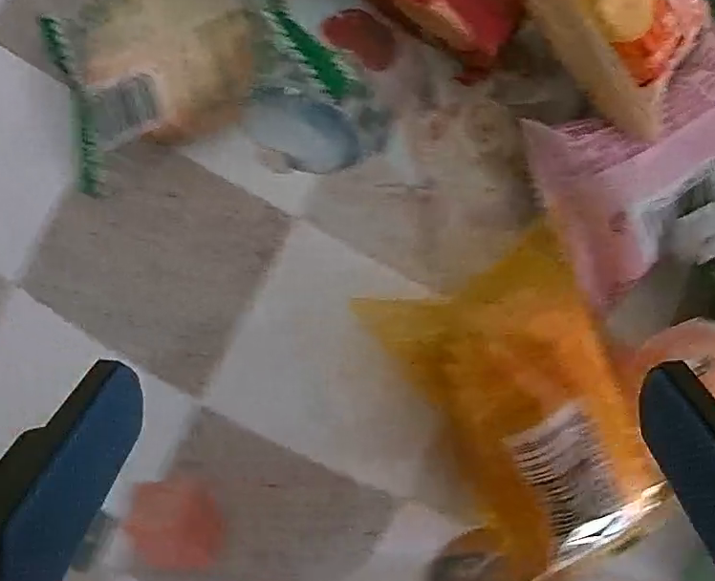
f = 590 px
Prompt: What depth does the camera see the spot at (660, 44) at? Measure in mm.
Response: around 141 millimeters

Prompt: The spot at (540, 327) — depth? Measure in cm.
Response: around 13.5 centimeters

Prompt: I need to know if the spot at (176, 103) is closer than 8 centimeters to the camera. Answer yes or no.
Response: no

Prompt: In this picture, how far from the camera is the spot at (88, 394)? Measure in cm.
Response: around 9.4 centimeters

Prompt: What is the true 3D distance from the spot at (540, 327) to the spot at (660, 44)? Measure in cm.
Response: around 8.9 centimeters

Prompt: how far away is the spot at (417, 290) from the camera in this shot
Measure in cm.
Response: around 17.8 centimeters

